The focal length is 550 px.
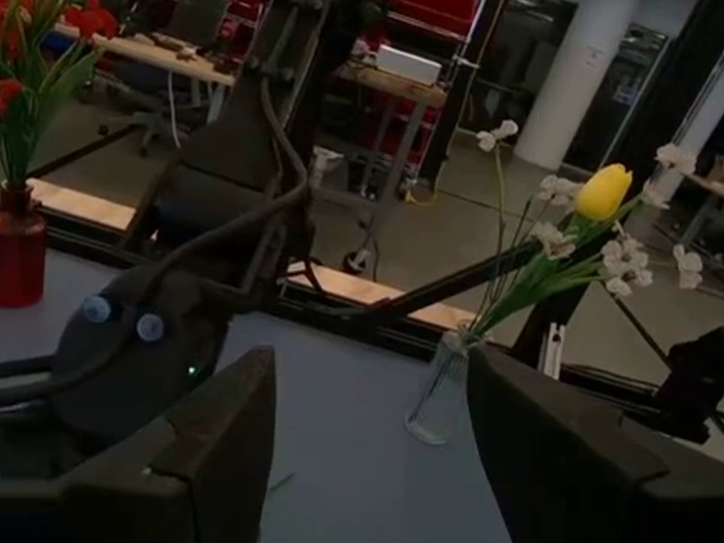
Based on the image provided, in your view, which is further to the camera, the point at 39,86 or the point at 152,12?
the point at 152,12

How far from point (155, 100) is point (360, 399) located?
3333 millimetres

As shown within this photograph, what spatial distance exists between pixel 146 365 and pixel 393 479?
13.57 inches

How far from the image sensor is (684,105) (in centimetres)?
57.7

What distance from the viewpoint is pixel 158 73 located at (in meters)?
3.327

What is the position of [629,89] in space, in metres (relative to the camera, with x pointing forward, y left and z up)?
(4.858, -2.300, 1.569)

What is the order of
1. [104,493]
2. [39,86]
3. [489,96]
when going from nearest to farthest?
[104,493] → [39,86] → [489,96]

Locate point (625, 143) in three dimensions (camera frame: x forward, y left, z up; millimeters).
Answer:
(605, -283, 138)

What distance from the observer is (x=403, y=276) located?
9.858 ft

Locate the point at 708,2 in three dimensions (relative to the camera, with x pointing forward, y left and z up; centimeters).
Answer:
(54.3, -33.0, 25.7)

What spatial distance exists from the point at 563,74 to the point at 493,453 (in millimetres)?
5337

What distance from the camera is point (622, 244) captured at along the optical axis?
1.449ft

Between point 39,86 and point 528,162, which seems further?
point 528,162

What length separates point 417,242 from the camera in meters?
3.517

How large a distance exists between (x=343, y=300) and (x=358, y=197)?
263.7 cm

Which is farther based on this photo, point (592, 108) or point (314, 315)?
point (592, 108)

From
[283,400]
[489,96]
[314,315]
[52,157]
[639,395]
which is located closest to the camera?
[283,400]

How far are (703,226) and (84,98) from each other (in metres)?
5.071

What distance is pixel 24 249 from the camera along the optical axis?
1.724 feet

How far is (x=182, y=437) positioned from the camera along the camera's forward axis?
0.216ft

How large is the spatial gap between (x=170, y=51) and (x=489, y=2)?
2.109 metres

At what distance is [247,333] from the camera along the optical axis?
64.6 cm

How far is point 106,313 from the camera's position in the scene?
228mm
